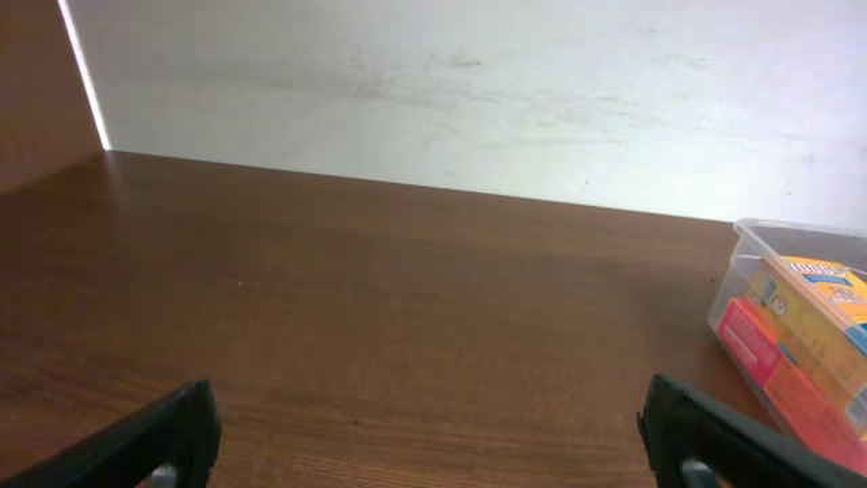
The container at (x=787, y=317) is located 34.7 cm from the end effector's fingertips.
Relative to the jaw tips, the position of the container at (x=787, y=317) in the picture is higher.
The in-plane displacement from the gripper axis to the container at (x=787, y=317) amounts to 26.0 cm right and 11.8 cm down.
